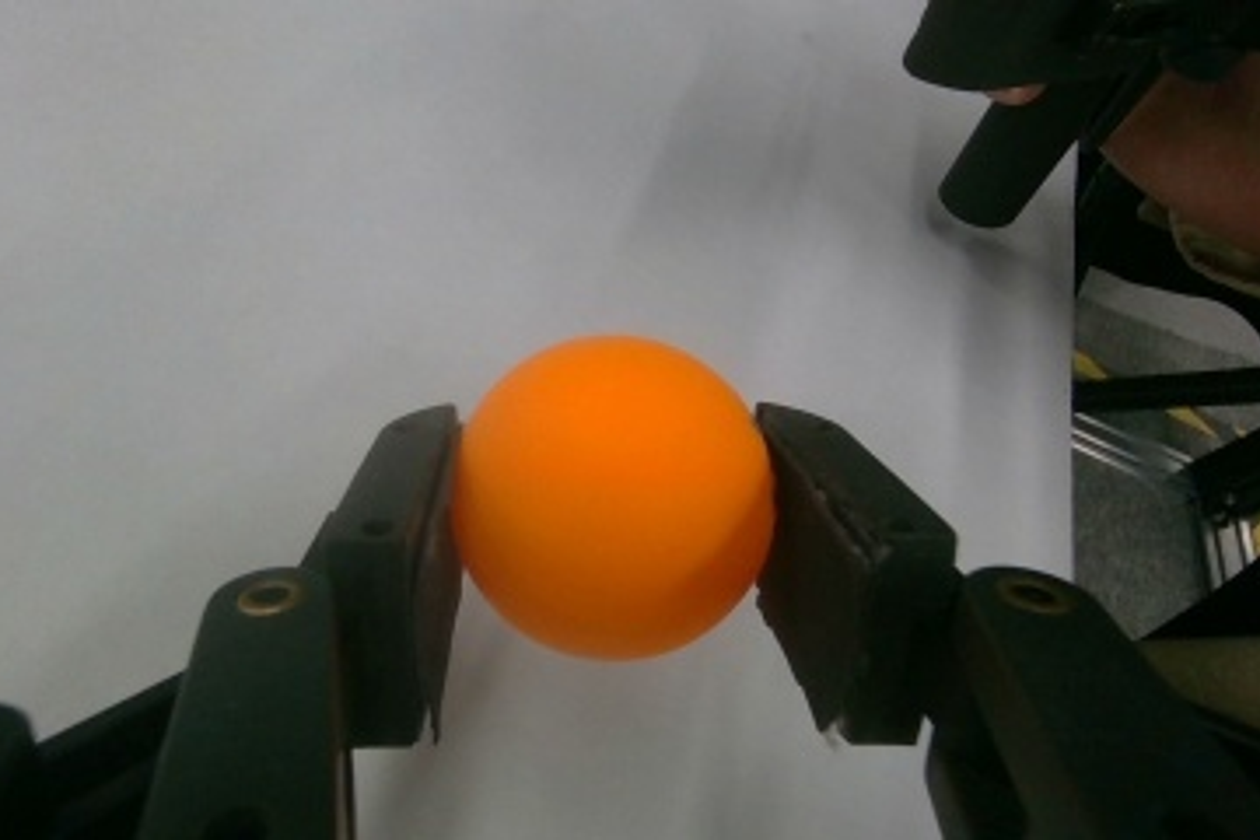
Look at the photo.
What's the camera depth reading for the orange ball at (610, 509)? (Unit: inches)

It's about 3 inches away.

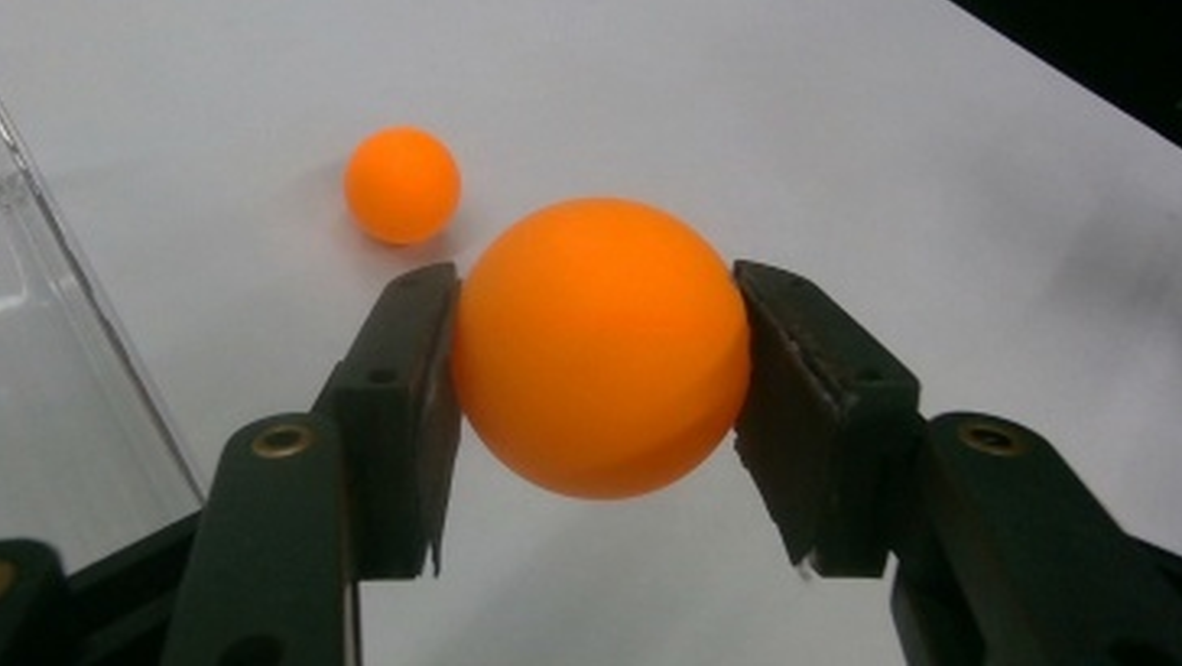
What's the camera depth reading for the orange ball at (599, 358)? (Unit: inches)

It's about 3 inches away.

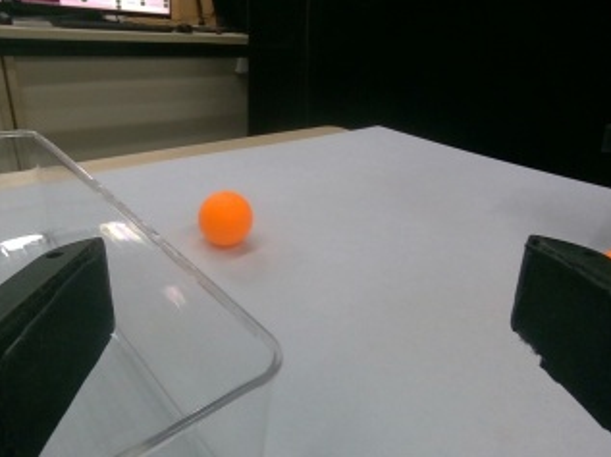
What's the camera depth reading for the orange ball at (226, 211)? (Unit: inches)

It's about 11 inches away.

